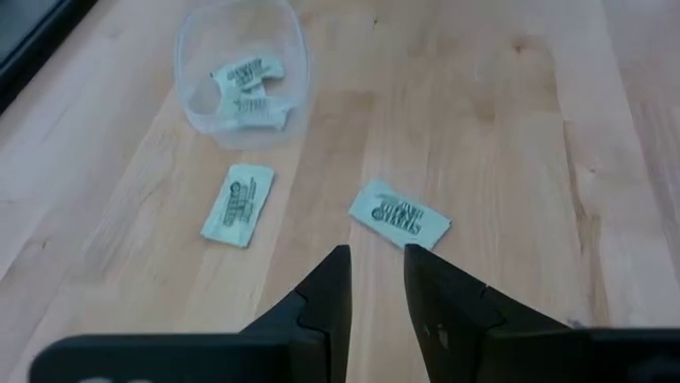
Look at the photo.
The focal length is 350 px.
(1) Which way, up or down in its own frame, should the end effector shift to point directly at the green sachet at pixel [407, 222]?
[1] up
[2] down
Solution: [2] down
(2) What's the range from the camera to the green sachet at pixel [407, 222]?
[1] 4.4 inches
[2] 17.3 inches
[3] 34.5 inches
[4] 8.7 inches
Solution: [4] 8.7 inches
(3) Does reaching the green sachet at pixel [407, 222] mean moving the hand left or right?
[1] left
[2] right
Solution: [2] right
